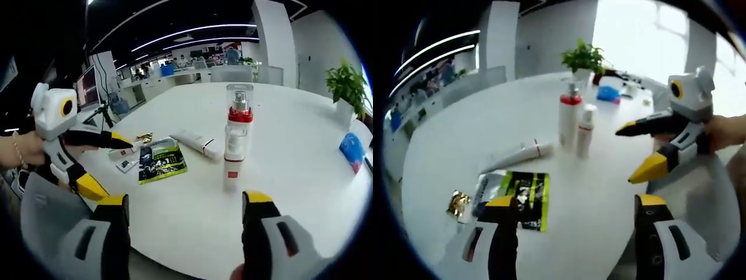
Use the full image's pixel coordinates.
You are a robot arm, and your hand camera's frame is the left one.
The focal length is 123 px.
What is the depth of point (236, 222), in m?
0.148
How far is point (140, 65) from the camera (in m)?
4.729
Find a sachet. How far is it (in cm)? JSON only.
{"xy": [160, 162], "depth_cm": 29.3}
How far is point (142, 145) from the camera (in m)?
0.375
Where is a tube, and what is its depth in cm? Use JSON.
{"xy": [196, 142], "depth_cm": 29.5}
